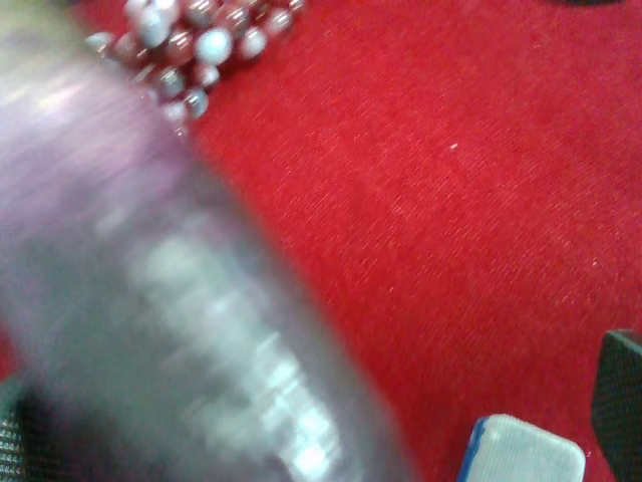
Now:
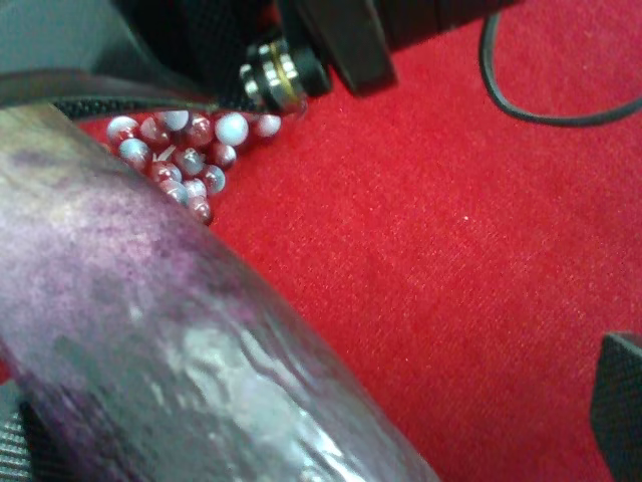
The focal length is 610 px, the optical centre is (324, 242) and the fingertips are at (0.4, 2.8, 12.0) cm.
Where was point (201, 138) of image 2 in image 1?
[181, 56]
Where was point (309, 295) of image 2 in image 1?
[292, 226]
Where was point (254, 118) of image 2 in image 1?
[237, 36]
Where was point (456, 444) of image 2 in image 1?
[440, 370]
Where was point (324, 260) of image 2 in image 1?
[308, 190]
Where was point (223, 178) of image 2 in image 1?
[205, 101]
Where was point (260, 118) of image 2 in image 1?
[243, 37]
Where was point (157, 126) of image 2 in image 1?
[136, 41]
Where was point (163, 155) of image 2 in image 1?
[141, 74]
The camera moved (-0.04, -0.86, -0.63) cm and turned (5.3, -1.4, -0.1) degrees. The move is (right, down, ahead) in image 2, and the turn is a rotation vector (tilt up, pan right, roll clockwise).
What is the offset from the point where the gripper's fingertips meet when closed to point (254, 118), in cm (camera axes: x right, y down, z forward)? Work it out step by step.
In image 1: (237, 36)
Lens distortion: small, but there's too little parallax to triangulate reliably
Depth by eye ≈ 35.6 cm
Right of the camera = (x − centre x) × depth ÷ focal length = (254 − 324) × 35.6 ÷ 610 = -4.1 cm
Down from the camera = (y − centre y) × depth ÷ focal length = (118 − 242) × 35.6 ÷ 610 = -7.2 cm
Offset = (right, down, depth) − fingertips = (-4.1, -7.2, 35.6) − (0.4, 2.8, 12.0) = (-4.5, -10.0, 23.6) cm
Between the fingers? no
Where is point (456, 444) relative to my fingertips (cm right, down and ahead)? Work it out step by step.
In image 1: (440, 370)
Lens distortion: small, but there's too little parallax to triangulate reliably
Depth by eye ≈ 34.1 cm
Right of the camera = (x − centre x) × depth ÷ focal length = (456 − 324) × 34.1 ÷ 610 = 7.4 cm
Down from the camera = (y − centre y) × depth ÷ focal length = (444 − 242) × 34.1 ÷ 610 = 11.3 cm
Offset = (right, down, depth) − fingertips = (7.4, 11.3, 34.1) − (0.4, 2.8, 12.0) = (7.0, 8.5, 22.1) cm
Between the fingers? no
